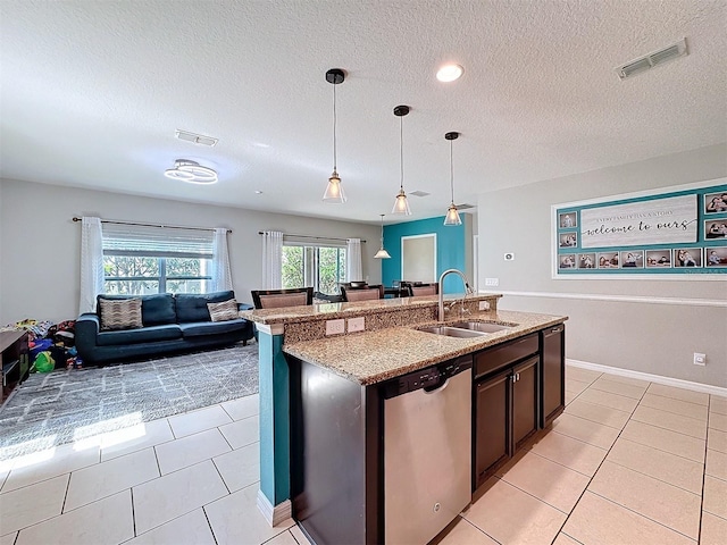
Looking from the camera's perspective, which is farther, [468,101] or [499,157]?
[499,157]

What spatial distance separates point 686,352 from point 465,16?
4005 mm

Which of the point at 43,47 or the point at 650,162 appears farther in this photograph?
the point at 650,162

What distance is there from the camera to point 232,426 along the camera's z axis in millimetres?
2592

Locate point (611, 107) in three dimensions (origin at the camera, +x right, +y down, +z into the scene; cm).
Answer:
(191, -127, 242)

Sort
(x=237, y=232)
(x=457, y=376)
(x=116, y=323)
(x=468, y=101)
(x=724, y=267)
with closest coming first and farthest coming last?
(x=457, y=376), (x=468, y=101), (x=724, y=267), (x=116, y=323), (x=237, y=232)

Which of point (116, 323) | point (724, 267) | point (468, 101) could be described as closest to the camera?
point (468, 101)

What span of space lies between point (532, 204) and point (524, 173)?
2.02ft

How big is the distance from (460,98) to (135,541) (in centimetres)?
323

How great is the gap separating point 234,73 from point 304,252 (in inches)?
217

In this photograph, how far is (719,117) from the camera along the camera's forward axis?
2.58 m

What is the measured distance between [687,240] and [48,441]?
601 centimetres

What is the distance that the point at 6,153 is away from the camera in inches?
131

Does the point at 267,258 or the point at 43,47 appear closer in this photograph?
the point at 43,47

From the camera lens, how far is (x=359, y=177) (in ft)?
14.0

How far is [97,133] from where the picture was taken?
2.86 metres

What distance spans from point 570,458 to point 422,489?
145 centimetres

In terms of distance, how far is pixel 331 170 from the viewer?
3971mm

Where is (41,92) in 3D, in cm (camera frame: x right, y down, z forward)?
(-224, -125, 219)

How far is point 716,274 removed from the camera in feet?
10.3

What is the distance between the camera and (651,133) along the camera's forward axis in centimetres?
287

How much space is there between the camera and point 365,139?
3.02m

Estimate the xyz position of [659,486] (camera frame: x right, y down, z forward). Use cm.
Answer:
(175, 126, 185)
